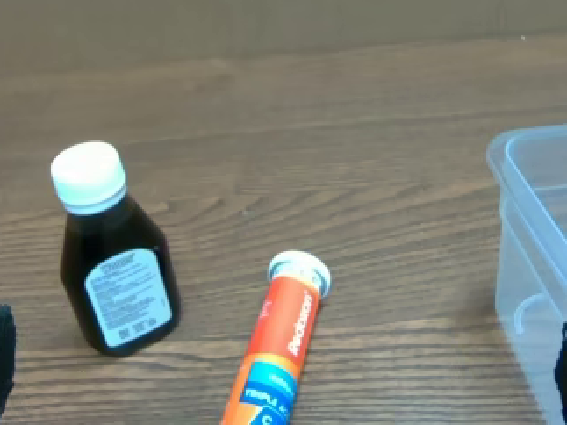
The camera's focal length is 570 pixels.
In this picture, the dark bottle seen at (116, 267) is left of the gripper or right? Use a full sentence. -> To grasp the dark bottle seen at (116, 267), the jaws have to slide left.
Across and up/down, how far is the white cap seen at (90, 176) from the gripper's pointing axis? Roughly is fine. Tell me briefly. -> You'd move 85 millimeters to the left and 55 millimeters down.
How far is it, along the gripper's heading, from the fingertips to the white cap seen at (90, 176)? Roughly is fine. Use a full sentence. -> The approach-axis offset between the TCP and the white cap seen at (90, 176) is 147 millimeters.
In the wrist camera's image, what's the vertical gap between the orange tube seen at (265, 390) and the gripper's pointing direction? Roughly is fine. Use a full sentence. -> Seen from the wrist camera, the orange tube seen at (265, 390) sits off the gripper axis vertically, at 130 millimeters down.
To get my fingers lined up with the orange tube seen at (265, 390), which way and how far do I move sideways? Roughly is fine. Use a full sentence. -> In the left-right direction, the orange tube seen at (265, 390) is displaced from the claw by 7 millimeters to the left.
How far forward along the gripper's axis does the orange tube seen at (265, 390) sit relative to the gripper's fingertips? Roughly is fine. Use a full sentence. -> In the pointing direction, the distance still to close between the jaws and the orange tube seen at (265, 390) is 97 millimeters.
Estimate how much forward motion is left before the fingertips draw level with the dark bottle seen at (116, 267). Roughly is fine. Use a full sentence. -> The approach depth from the fingertips to the dark bottle seen at (116, 267) is about 141 millimeters.
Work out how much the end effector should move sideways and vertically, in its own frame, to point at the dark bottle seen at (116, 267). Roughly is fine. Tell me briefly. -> You'd move 78 millimeters to the left and 101 millimeters down.
